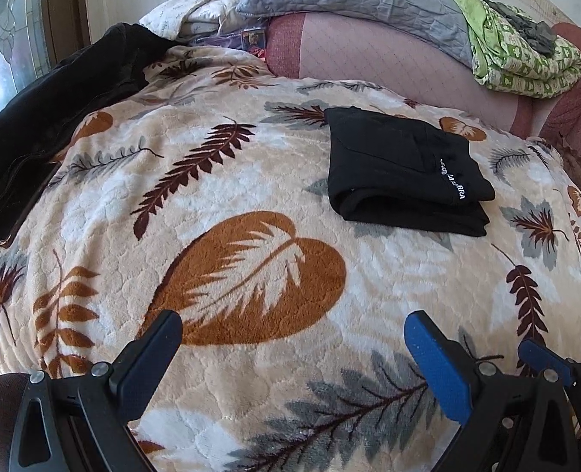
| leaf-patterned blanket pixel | column 252, row 186 |
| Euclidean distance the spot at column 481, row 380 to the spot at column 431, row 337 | 3 centimeters |
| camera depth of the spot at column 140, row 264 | 18 centimeters |
